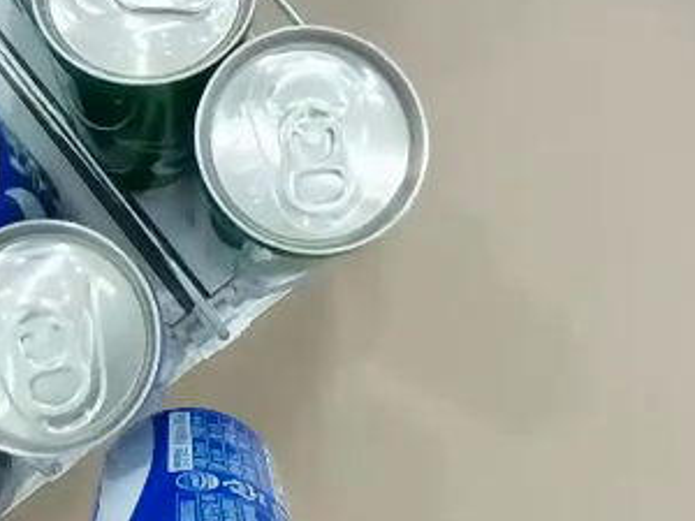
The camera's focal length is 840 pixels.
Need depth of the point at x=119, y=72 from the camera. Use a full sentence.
Relative to the camera, the point at x=119, y=72 sits at a depth of 17.8 centimetres.

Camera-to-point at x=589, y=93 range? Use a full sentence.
Along the camera's viewing axis, the point at x=589, y=93 is 35.5 centimetres out.

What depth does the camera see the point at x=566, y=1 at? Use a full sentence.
From where the picture was taken, the point at x=566, y=1 is about 35.7 centimetres away.

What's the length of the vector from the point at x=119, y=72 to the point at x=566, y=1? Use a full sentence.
Taking depth into account, the point at x=119, y=72 and the point at x=566, y=1 are 24.4 centimetres apart.

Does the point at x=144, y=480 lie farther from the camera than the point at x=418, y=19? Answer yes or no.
no

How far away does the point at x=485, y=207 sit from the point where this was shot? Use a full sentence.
The point at x=485, y=207 has a depth from the camera of 34.1 centimetres.

